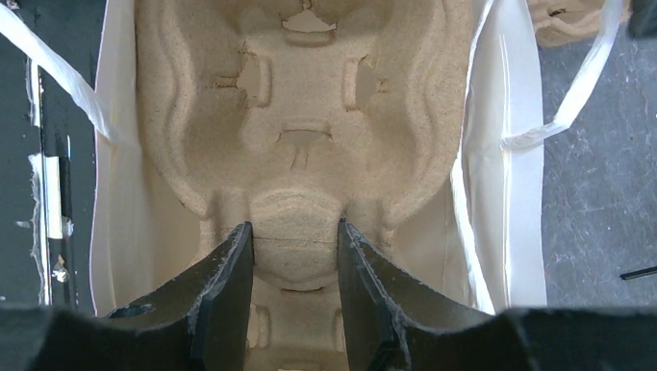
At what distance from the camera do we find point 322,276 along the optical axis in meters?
0.149

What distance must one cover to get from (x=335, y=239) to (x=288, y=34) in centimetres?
8.2

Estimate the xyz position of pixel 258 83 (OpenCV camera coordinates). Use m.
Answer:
(-0.029, -0.042, 0.167)

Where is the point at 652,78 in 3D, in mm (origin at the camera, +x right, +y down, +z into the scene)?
(352, -117, 475)

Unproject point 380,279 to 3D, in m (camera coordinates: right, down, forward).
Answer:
(0.012, 0.021, 0.095)

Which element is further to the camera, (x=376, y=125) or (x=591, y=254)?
(x=591, y=254)

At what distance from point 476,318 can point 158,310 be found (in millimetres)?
55

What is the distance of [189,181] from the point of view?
5.58 inches

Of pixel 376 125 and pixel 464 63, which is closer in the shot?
pixel 464 63

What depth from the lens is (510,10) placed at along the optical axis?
14.0cm

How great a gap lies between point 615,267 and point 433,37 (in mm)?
452

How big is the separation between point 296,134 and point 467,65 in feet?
0.231

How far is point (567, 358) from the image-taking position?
3.3cm

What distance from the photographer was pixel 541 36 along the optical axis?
37.6cm

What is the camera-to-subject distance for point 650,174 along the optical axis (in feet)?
1.558

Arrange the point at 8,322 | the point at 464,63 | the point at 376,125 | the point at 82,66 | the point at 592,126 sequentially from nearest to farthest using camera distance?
the point at 8,322 → the point at 464,63 → the point at 376,125 → the point at 82,66 → the point at 592,126

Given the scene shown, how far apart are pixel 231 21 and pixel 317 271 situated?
97mm

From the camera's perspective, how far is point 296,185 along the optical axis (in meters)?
0.146

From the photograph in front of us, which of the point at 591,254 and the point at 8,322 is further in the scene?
the point at 591,254

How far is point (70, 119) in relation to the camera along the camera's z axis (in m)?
0.338

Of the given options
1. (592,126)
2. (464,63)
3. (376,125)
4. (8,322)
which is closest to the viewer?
(8,322)

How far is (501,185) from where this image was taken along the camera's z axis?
0.157 metres

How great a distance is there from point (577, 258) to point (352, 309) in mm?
435
